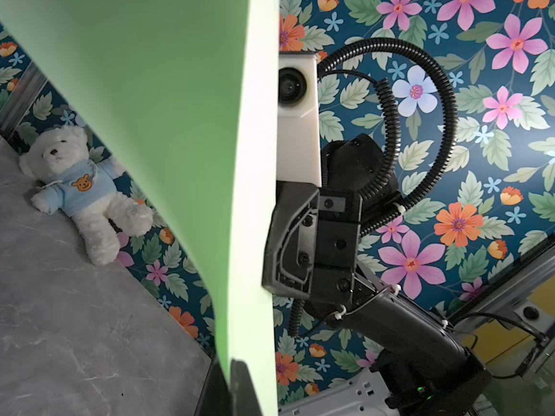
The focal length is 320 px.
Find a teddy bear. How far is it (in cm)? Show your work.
Location: (77, 189)
Edges: (34, 143), (131, 237)
Size in the image = √((131 − 34)² + (237 − 143)²) = 135 px
Actual size ≈ 28.7 cm
Distance from the camera = focal length × actual size / size in the image = 320 × 28.7 / 135 = 68.0 cm
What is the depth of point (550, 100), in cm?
59.1
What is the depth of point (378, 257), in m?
0.70
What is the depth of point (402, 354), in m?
0.39
